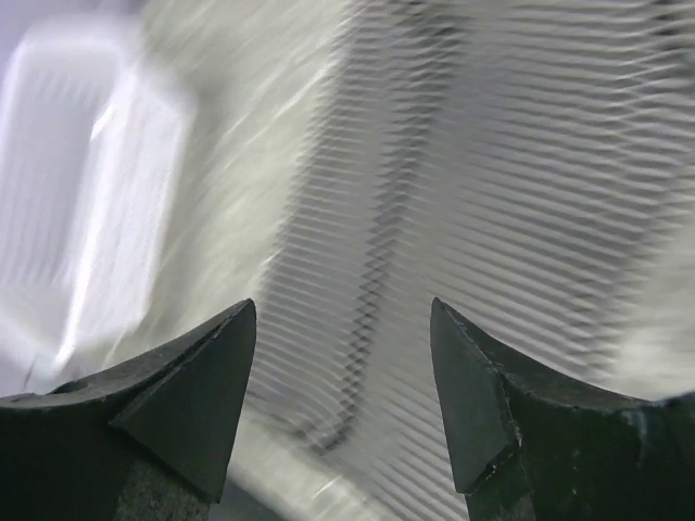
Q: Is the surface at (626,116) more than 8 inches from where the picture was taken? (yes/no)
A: Yes
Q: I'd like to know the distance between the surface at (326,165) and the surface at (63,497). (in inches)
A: 14.4 inches
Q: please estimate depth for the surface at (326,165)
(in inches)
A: 15.9 inches
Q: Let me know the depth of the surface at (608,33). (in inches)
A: 11.6 inches
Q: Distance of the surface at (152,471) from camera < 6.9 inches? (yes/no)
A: Yes
